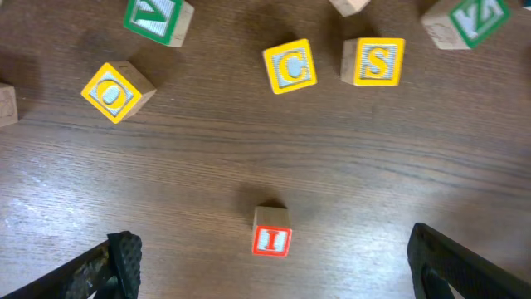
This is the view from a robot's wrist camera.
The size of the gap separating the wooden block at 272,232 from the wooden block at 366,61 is 11.9 cm.
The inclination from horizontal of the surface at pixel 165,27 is 3 deg.
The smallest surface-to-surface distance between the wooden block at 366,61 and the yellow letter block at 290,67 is 2.4 cm.
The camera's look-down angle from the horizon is 71 deg.
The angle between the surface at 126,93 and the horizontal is 5 deg.
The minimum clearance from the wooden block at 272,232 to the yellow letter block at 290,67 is 10.4 cm.
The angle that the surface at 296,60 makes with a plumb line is 86 deg.
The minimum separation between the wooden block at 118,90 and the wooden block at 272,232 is 12.3 cm.
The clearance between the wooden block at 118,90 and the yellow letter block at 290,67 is 8.4 cm.
